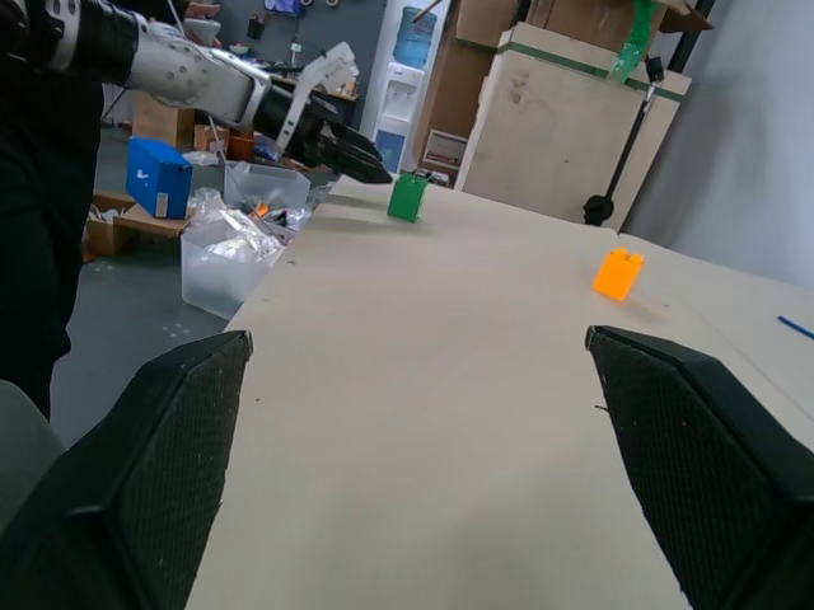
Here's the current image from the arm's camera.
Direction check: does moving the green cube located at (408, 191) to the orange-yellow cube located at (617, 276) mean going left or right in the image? right
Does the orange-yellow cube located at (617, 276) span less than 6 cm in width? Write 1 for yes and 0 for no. 1
